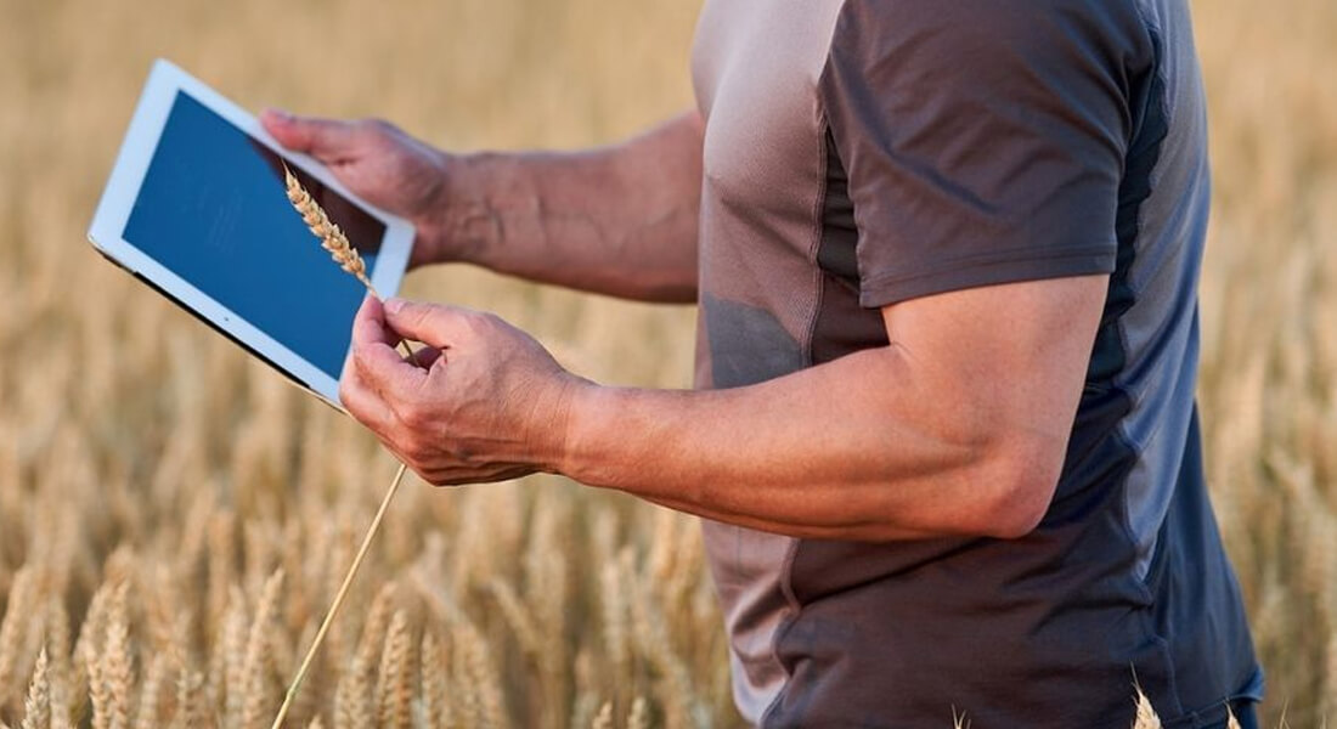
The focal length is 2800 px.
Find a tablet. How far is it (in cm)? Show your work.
Position in the image: (241, 229)
Endpoints: (131, 128), (350, 331)
Span in the image = sqrt((350 - 131)^2 + (331 - 128)^2) = 299 px
Real span: about 23.0 cm
Distance from the camera = focal length * real span / span in the image = 2800 * 23.0 / 299 = 215.4 cm
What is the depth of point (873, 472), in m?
1.81
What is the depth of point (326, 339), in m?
2.15
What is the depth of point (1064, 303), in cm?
175.8
